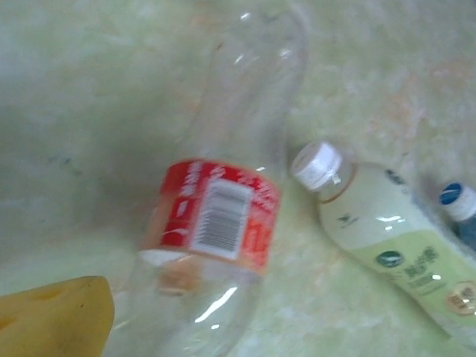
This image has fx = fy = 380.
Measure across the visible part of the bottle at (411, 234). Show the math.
Physical size ~ 5.4 cm
Edges: (380, 274), (429, 212)
Size in pixels = sqrt((429 - 380)**2 + (274 - 212)**2) = 79 px
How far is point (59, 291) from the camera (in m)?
0.08
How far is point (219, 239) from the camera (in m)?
0.16
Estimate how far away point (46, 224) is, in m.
0.18
